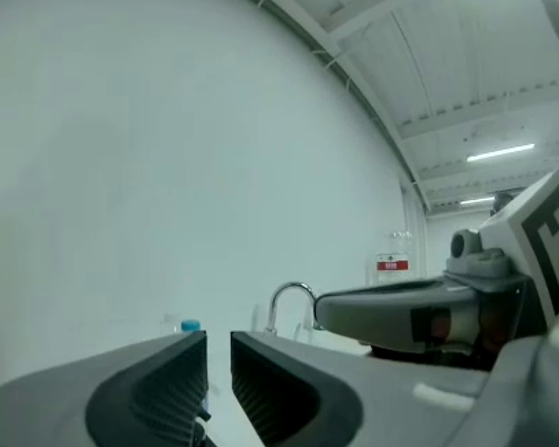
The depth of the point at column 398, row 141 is two hundred eighty-eight centimetres.
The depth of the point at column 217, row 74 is sixty-seven centimetres.
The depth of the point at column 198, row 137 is fifty-seven centimetres.
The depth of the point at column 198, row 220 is fifty-four centimetres.
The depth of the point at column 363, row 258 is one hundred forty-four centimetres.
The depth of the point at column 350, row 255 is one hundred twenty-seven centimetres.
